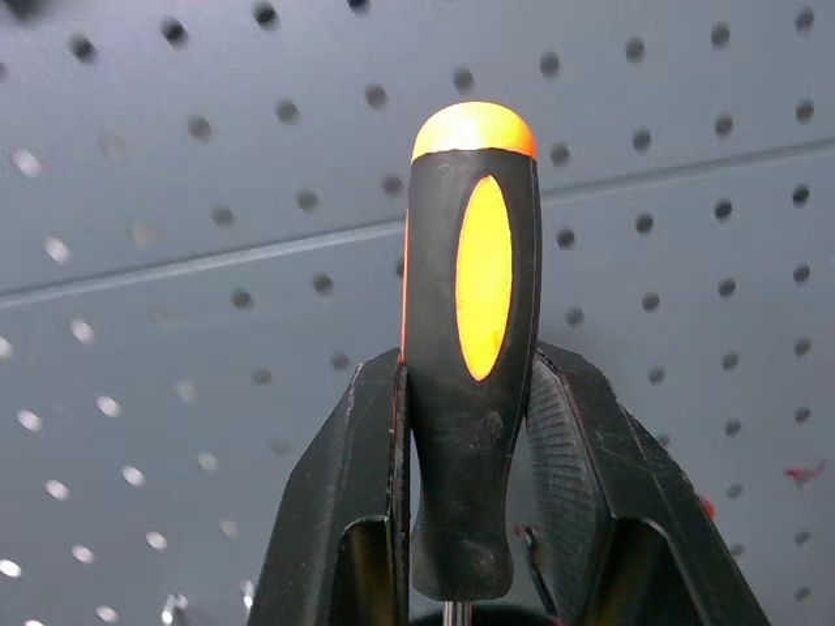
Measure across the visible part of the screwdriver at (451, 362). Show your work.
Real size ≈ 2.1 cm
Endpoints: (404, 361), (530, 366)
Size in pixels = √((530 - 404)² + (366 - 361)²) = 126 px
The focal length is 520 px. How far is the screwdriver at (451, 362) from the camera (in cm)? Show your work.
Depth = focal length × real size / size in pixels = 520 × 2.1 / 126 = 8.7 cm
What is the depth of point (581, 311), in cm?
17.4
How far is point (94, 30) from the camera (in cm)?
14.2
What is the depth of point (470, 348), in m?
0.084
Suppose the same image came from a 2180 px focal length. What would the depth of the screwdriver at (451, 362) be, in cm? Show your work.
Depth = focal length × real size / size in pixels = 2180 × 2.1 / 126 = 36.3 cm
